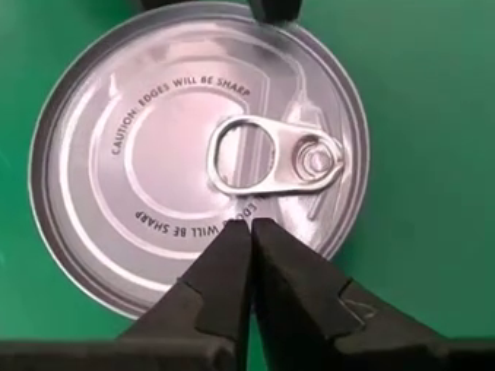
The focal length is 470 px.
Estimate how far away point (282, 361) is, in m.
0.080
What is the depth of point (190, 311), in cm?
6.4
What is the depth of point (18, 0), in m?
0.209
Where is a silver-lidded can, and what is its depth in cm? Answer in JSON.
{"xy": [202, 124], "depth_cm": 11.9}
